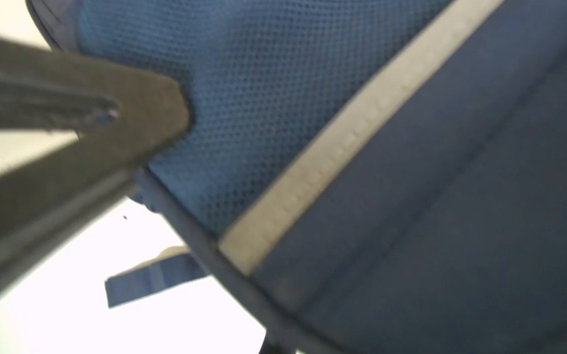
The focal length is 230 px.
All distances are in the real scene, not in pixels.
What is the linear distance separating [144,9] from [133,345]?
24.9cm

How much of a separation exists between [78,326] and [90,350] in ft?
0.075

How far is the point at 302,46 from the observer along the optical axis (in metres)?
0.067

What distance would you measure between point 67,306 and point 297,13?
307mm

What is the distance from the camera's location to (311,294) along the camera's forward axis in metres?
0.068

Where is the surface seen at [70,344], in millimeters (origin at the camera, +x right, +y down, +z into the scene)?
(-191, 141, 231)

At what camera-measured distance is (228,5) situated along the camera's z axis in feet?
0.236

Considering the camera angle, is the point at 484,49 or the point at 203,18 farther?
the point at 203,18

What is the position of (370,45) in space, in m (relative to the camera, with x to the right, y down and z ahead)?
(0.026, -0.036, 0.061)

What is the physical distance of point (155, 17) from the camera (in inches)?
2.96

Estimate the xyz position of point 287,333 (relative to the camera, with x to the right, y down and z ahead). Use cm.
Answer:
(0.2, 4.2, 6.7)

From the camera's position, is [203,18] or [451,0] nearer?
[451,0]

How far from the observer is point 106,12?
0.078 meters

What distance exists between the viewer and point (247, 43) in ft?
0.227

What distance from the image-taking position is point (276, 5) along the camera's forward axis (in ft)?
0.222

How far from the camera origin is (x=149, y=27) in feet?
0.248

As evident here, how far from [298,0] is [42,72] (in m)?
0.069

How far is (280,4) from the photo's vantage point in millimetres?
67

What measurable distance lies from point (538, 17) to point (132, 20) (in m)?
0.117

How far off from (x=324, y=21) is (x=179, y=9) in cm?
4.9
